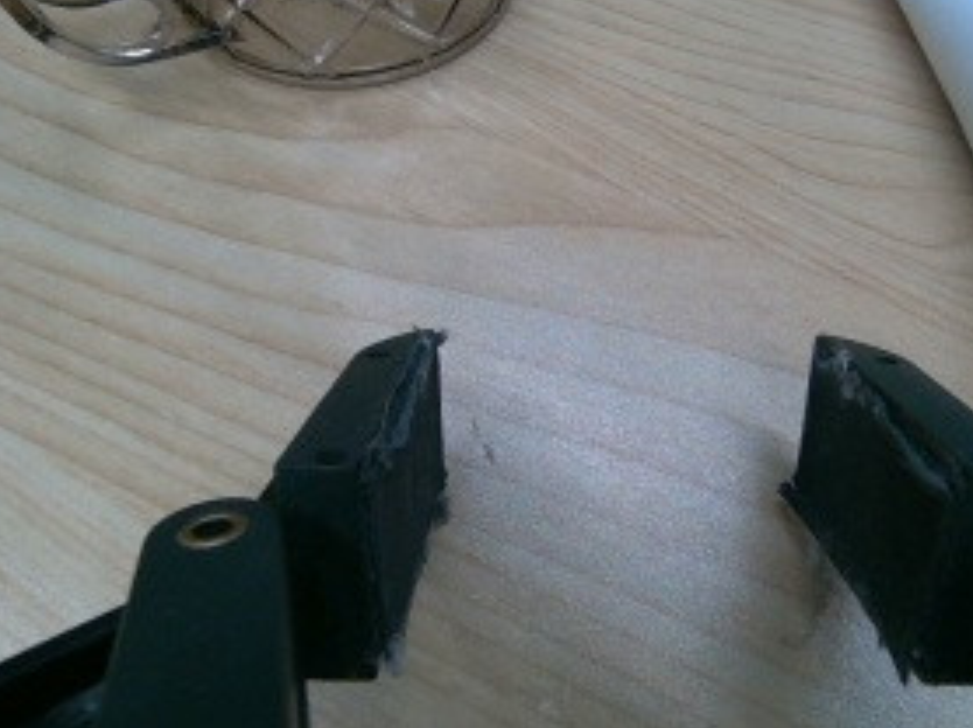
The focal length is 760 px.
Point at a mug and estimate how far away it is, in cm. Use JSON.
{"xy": [323, 15], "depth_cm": 13.5}
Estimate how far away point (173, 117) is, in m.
0.144
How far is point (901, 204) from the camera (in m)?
0.134
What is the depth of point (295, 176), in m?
0.136
